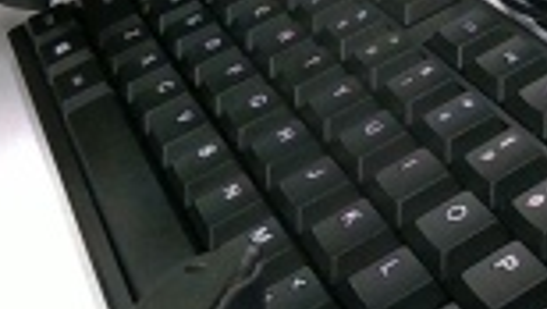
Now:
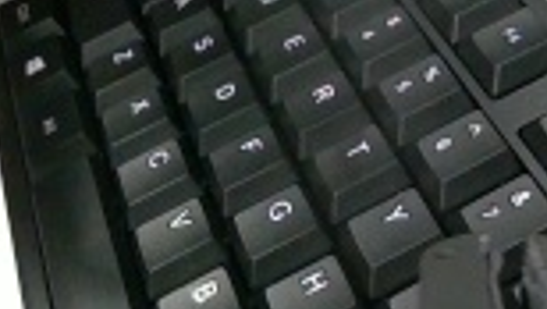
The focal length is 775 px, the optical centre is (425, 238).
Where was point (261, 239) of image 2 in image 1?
[245, 118]
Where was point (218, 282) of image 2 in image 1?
[215, 145]
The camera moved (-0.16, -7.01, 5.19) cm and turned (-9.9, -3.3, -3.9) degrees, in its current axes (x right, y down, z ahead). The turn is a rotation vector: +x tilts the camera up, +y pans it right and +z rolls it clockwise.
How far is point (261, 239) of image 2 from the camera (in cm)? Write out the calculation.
Same point in image 1: (245, 118)
Lens distortion: small
Without the rotation = (245, 118) rotated by (9.9, 3.3, 3.9) degrees = (298, -33)
Parallax in y = -33 - 239 = -272 px
Pixels from centre = -33 - 238 = -271 px
Depth = (focal length * move down - pixels from centre * move ahead) / parallax = (775 * (-7.01) - (-271) * 5.19) / (-272) = (-5432.75 - (-1406.49)) / (-272) = -4026.26 / (-272) = 14.8 cm
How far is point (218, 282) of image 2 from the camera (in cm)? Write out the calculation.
Same point in image 1: (215, 145)
Lens distortion: small
Without the rotation = (215, 145) rotated by (9.9, 3.3, 3.9) degrees = (267, -6)
Parallax in y = -6 - 282 = -288 px
Pixels from centre = -6 - 238 = -244 px
Depth = (focal length * move down - pixels from centre * move ahead) / parallax = (775 * (-7.01) - (-244) * 5.19) / (-288) = (-5432.75 - (-1266.36)) / (-288) = -4166.39 / (-288) = 14.5 cm
